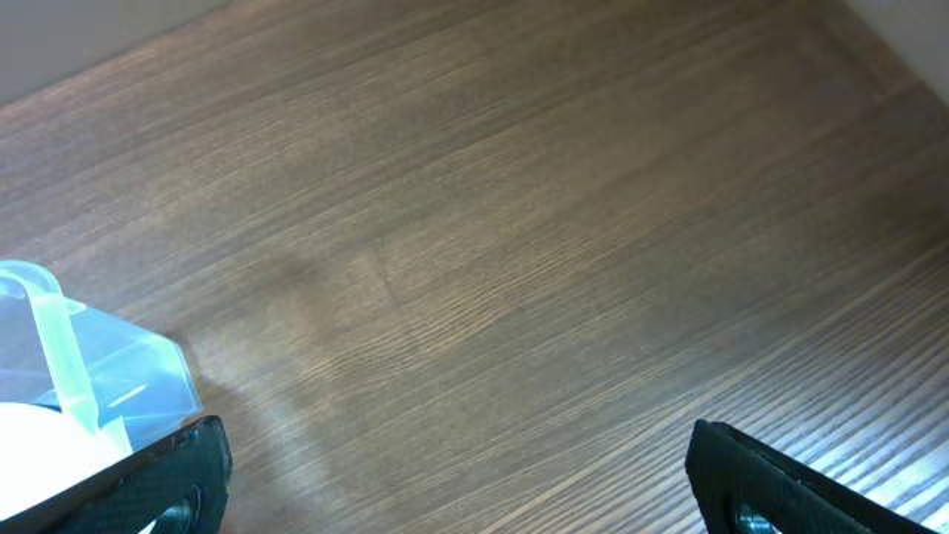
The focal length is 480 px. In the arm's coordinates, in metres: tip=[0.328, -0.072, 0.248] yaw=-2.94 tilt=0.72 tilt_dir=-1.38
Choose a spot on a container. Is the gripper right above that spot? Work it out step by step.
Container: pixel (94, 368)
Spot straight below the gripper: (470, 419)
Error right in the image ≈ -0.203 m
Error up in the image ≈ 0.026 m
Image right, in the arm's axes = (cos(yaw), sin(yaw)) = (cos(-2.94), sin(-2.94)) = (-0.980, -0.200)
Image up, in the arm's axes = (-sin(yaw), cos(yaw)) = (0.200, -0.980)
Move = error right × image right + error up × image up = -0.203 × (-0.980, -0.200) + 0.026 × (0.200, -0.980) = (0.204, 0.015) m
Goal = tip + move = (0.328, -0.072) + (0.204, 0.015) = (0.532, -0.057) m
Distance to move = √(0.204² + 0.015²) = 0.205 m
Lined up (within 0.02 m)? 0.205 ≥ 0.02, so no
